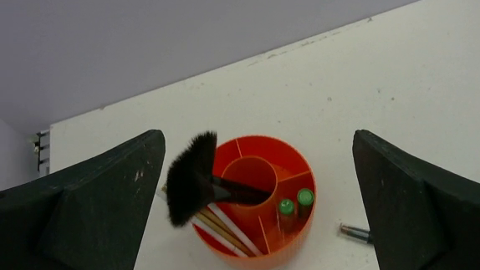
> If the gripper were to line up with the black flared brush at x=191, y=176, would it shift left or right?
left
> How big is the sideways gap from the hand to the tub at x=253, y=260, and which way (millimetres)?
left 11
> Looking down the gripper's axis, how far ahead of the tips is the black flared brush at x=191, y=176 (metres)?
0.048
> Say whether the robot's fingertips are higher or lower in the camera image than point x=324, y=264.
higher
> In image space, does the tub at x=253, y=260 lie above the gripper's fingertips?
no
